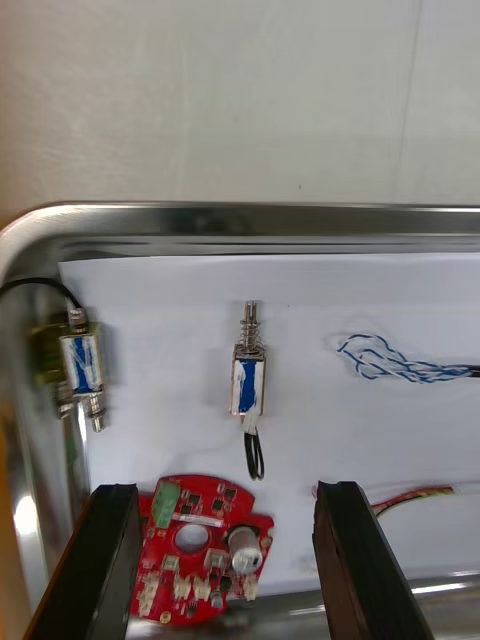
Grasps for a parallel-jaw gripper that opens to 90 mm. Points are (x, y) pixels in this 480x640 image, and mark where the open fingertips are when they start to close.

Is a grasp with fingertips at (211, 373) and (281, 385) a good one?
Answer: Yes

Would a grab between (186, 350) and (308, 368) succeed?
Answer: Yes

